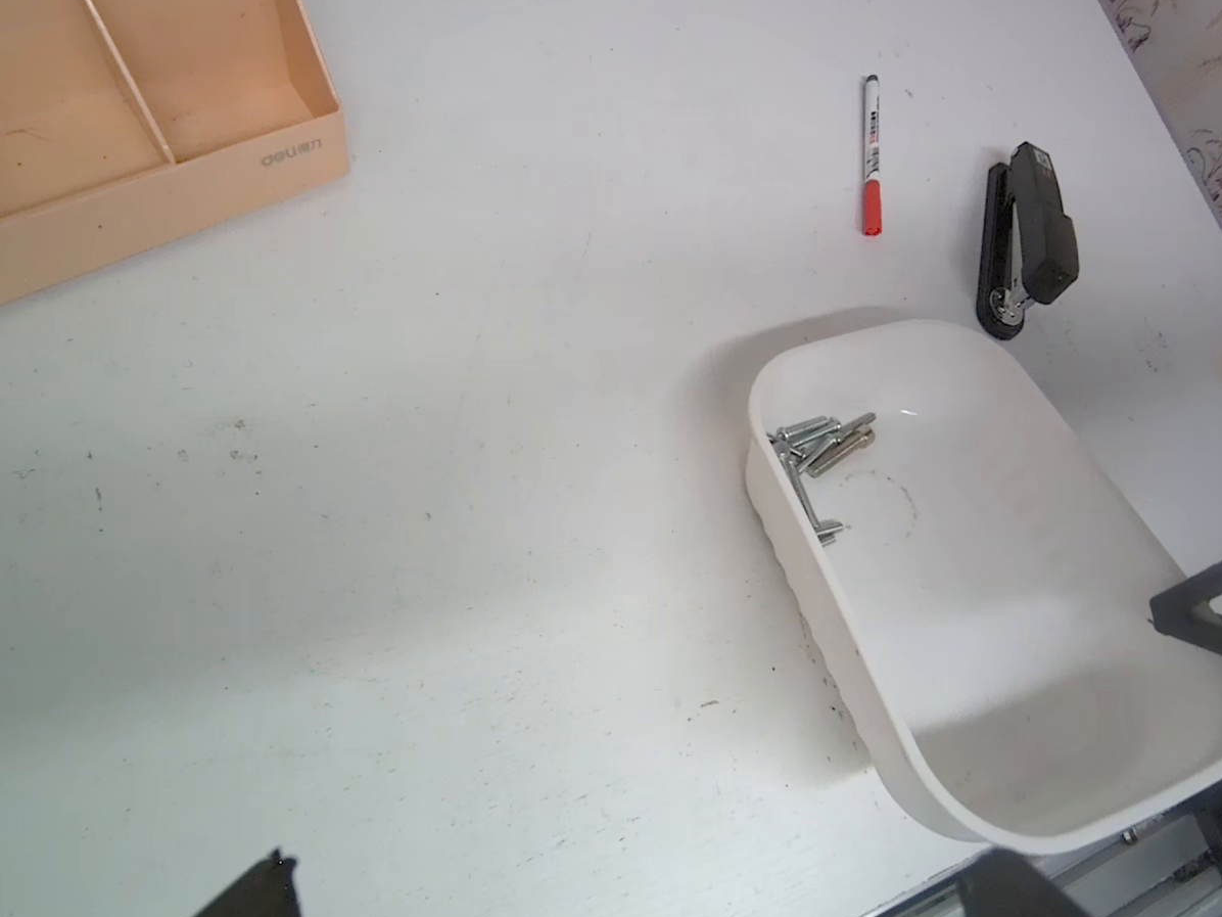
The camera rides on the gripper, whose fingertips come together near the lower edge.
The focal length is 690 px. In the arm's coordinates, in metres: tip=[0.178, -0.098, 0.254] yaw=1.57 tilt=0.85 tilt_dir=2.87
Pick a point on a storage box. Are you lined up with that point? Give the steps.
Storage box: pixel (37, 85)
Where the gripper would land if lowered vertically: (487, 795)
Gap right in the image ≈ -0.222 m
Gap up in the image ≈ 0.280 m
Image right, in the arm's axes = (cos(yaw), sin(yaw)) = (cos(1.57), sin(1.57)) = (0.001, 1.000)
Image up, in the arm's axes = (-sin(yaw), cos(yaw)) = (-1.000, 0.001)
Move = gap right × image right + gap up × image up = -0.222 × (0.001, 1.000) + 0.280 × (-1.000, 0.001) = (-0.280, -0.222) m
New position = tip + move = (0.178, -0.098) + (-0.280, -0.222) = (-0.102, -0.320) m
Length of the move = √((-0.280)² + (-0.222)²) = 0.357 m
Lined up (within 0.02 m)? 0.357 ≥ 0.02, so no
